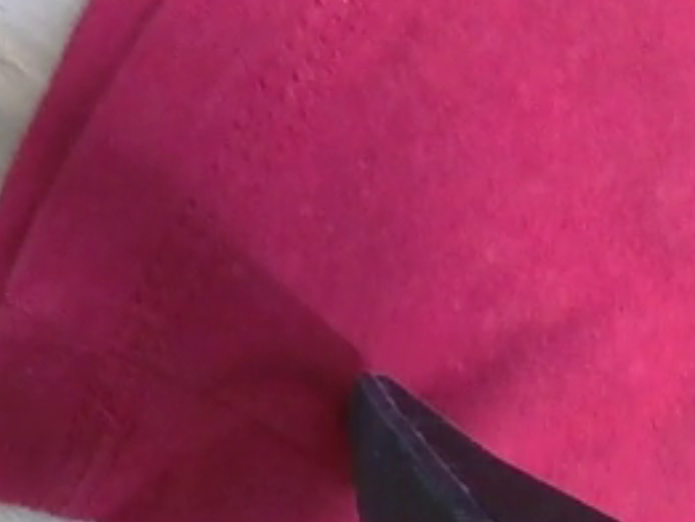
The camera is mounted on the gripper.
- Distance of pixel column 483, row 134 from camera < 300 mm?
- yes
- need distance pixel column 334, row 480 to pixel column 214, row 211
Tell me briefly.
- It comes to 48 mm.
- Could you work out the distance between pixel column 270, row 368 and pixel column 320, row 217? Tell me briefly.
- Estimated: 24 mm.
